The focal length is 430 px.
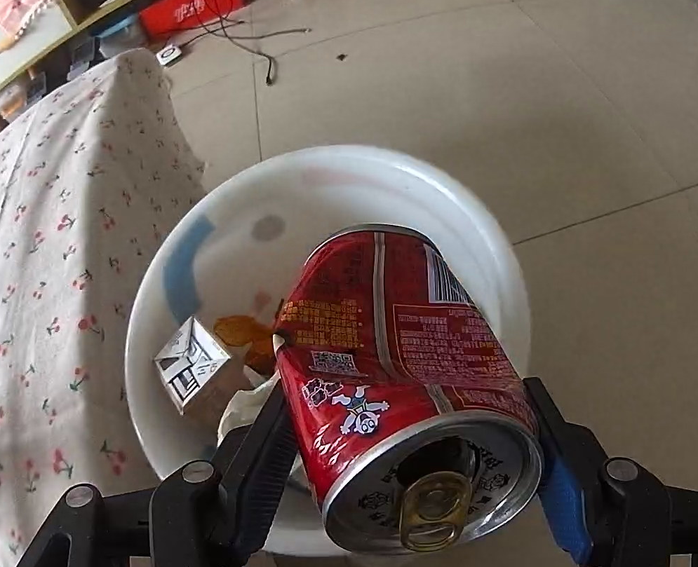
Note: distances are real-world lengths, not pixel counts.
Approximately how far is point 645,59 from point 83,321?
37.19 inches

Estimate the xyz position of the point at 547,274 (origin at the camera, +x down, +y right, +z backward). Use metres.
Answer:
(-0.011, 0.236, -0.479)

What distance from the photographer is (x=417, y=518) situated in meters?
0.083

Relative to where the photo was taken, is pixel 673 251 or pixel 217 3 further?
pixel 217 3

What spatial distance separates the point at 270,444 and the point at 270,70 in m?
0.842

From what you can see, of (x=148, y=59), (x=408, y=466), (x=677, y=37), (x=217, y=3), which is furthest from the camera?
(x=217, y=3)

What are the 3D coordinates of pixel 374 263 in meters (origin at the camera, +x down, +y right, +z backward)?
(-0.006, 0.008, -0.127)

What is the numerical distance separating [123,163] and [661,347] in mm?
573

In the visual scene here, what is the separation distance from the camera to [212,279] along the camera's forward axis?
242 millimetres

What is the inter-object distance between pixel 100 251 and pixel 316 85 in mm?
608

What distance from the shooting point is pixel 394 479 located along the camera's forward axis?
0.078 metres

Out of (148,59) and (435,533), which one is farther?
(148,59)

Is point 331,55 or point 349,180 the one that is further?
point 331,55

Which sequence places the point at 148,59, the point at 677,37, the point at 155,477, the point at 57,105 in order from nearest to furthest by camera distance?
the point at 155,477 < the point at 57,105 < the point at 148,59 < the point at 677,37

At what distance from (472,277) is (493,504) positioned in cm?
13.2

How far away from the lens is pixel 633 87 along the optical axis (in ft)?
1.932

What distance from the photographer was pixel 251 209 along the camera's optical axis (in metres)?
0.232

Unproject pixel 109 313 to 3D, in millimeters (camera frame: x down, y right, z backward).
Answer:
(17, -134, -213)

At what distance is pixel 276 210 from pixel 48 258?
0.153m

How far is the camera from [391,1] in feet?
2.727

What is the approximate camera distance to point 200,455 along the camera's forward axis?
0.578 ft

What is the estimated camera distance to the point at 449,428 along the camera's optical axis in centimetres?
7.5

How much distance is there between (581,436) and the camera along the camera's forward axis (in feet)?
0.265
